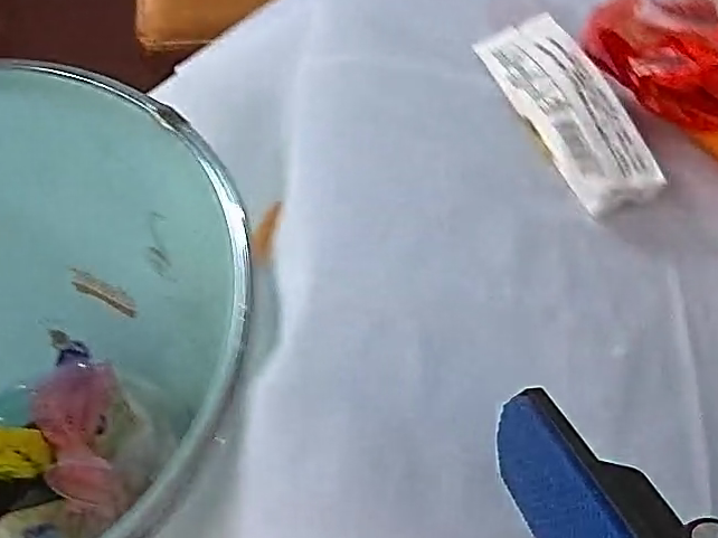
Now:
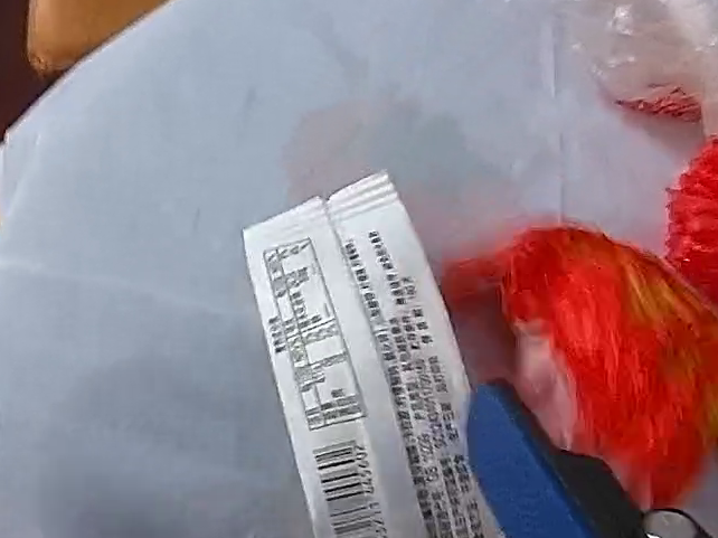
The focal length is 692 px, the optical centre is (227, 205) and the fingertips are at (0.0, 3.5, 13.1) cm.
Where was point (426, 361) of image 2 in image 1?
[595, 89]
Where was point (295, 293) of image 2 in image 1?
[516, 64]
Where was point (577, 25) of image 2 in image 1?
out of view
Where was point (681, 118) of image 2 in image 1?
[702, 15]
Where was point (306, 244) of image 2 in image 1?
[514, 45]
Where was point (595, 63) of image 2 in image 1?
out of view
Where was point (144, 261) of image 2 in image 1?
[420, 56]
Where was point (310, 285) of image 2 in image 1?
[524, 60]
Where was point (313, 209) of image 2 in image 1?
[511, 31]
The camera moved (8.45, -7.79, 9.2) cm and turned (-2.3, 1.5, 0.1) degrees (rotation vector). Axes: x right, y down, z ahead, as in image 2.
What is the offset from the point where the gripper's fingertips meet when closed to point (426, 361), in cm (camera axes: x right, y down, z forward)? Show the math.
Same point in image 1: (595, 89)
Lens distortion: too large to triangulate
Depth: about 12.1 cm
Right of the camera: about 3.7 cm
Down from the camera: about 2.9 cm
From the fingertips = (right, down, depth) - fingertips = (3.7, 2.9, 12.1) - (0.0, 3.5, 13.1) = (3.7, -0.6, -1.0) cm
Would closing now pinch that exact spot? maybe
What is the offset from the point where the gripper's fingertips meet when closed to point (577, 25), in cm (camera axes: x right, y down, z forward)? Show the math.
Same point in image 1: out of view, so can't triangulate
Depth: about 18.0 cm
Right of the camera: about 10.3 cm
Down from the camera: about -5.3 cm
From the fingertips = (right, down, depth) - fingertips = (10.3, -5.3, 18.0) - (0.0, 3.5, 13.1) = (10.3, -8.8, 4.9) cm
Would closing now pinch that exact spot? no
